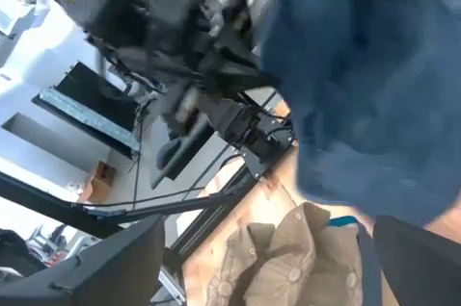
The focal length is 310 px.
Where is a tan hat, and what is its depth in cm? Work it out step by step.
Position in the image: (284, 299)
Opposite edges: (214, 274), (361, 274)
Size in the image = 361 - 214 = 147 px
Physical size: about 16.3 cm
Depth = focal length * physical size / size in the image = 310 * 16.3 / 147 = 34.4 cm
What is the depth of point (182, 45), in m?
0.328
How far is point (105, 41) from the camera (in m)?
0.331
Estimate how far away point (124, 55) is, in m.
0.358
